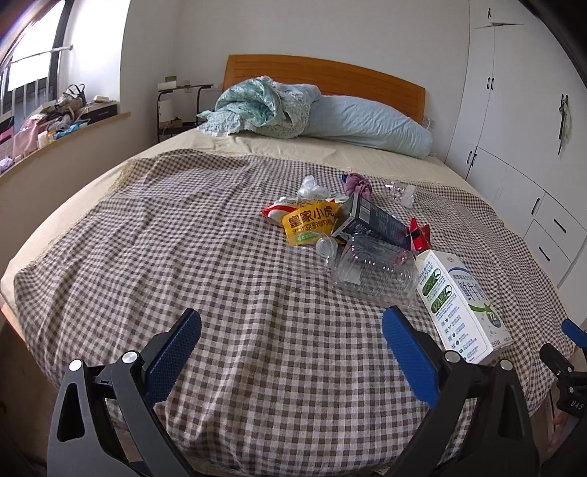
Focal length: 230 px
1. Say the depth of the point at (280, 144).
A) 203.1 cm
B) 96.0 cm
B
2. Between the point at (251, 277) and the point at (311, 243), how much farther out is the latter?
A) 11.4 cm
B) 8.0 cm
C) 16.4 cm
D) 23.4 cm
B
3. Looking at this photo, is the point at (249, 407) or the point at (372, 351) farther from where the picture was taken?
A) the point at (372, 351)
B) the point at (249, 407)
A
